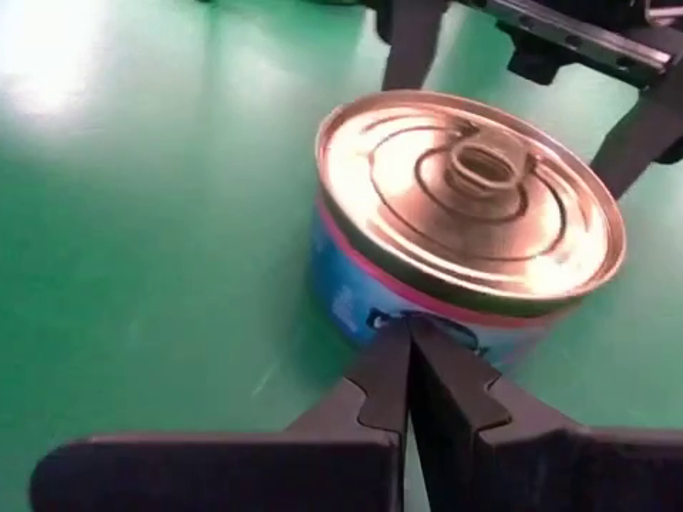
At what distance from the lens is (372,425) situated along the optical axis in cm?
5.9

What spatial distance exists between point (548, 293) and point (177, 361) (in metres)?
0.09

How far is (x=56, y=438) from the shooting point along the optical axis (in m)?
0.10

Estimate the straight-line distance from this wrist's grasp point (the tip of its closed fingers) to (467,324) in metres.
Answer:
0.01

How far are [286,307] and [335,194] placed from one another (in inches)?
1.66

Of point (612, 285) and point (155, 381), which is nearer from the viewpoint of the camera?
point (155, 381)

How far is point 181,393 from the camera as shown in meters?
0.11

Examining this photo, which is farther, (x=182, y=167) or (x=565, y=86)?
(x=565, y=86)

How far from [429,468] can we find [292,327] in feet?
0.20

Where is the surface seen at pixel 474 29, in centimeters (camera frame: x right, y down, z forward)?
(9.8, -16.7, 33.4)

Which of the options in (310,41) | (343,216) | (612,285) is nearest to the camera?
(343,216)

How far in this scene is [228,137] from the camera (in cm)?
18.7

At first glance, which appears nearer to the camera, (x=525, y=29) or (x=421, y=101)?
(x=421, y=101)

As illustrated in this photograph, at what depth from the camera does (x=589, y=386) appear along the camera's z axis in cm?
13.6

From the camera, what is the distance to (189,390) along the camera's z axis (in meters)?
0.11

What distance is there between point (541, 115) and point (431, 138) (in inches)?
6.43

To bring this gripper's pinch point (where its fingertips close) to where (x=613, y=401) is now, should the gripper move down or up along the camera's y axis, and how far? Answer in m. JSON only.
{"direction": "down", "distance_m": 0.024}

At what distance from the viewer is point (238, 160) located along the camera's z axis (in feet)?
0.58

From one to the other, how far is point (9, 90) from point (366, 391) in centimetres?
19.1

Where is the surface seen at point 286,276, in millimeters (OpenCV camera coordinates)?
(-17, 6, 144)

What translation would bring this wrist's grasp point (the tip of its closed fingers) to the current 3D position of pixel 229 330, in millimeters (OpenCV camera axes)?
(-47, 0, 18)

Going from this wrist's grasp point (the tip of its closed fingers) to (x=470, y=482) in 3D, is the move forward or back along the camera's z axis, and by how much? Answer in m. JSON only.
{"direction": "back", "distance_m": 0.049}

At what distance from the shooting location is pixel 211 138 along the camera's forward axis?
18.4 centimetres

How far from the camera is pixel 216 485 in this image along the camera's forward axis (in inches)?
1.38

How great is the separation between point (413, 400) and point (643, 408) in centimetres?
9.3

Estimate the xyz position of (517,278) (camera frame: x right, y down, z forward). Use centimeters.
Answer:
(3.9, 0.5, 10.1)

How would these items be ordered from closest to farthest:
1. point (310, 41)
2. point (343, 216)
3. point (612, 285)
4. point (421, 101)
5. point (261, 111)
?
1. point (343, 216)
2. point (421, 101)
3. point (612, 285)
4. point (261, 111)
5. point (310, 41)
